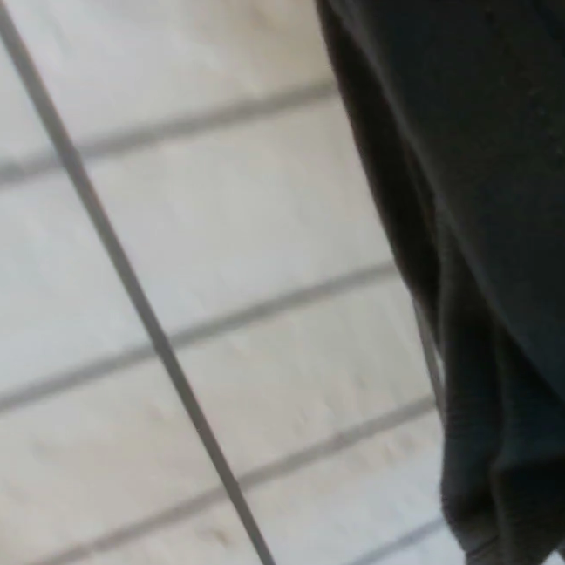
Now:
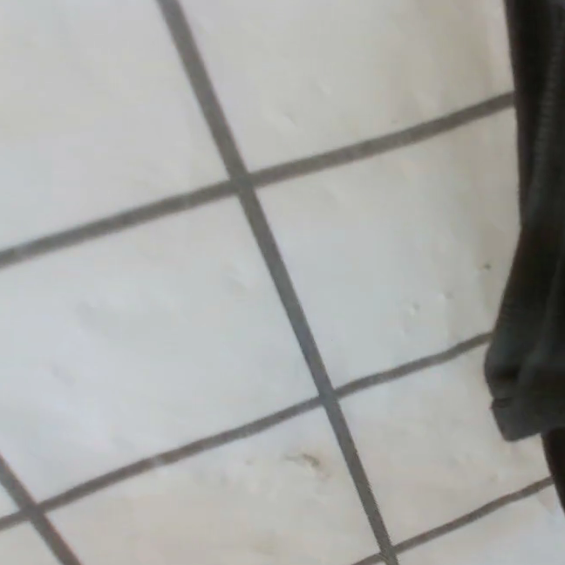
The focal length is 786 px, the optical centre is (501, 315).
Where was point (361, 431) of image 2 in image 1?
[259, 509]
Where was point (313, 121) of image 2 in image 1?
[212, 288]
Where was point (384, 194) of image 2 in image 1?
[271, 333]
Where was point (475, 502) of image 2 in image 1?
[360, 557]
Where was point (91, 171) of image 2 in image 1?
[36, 339]
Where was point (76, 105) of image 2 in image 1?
[25, 295]
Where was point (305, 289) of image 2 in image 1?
[210, 408]
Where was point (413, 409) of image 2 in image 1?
[304, 489]
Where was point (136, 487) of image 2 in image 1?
out of view
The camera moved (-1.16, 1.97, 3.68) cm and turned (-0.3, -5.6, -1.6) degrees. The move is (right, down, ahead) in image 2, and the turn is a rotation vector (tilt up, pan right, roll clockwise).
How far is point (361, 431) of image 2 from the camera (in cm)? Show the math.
Same point in image 1: (259, 509)
Lens distortion: small
With the camera's turn undone = (259, 509) rotated by (0.3, 5.6, 1.6) degrees = (336, 494)
Disparity in y = 494 - 431 = 63 px
Pixels from centre = 494 - 315 = 179 px
Depth = (focal length · move down - pixels from centre · move ahead) / disparity = (786 · 1.97 - 179 · 3.68) / 63 = (1548.42 - 658.72) / 63 = 889.7 / 63 = 14.1 cm
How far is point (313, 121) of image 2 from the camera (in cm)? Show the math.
Same point in image 1: (212, 288)
Lens distortion: small
With the camera's turn undone = (212, 288) rotated by (0.3, 5.6, 1.6) degrees = (297, 278)
Disparity in y = 278 - 121 = 157 px
Pixels from centre = 278 - 315 = -37 px
Depth = (focal length · move down - pixels from centre · move ahead) / disparity = (786 · 1.97 - (-37) · 3.68) / 157 = (1548.42 - (-136.16)) / 157 = 1684.58 / 157 = 10.7 cm
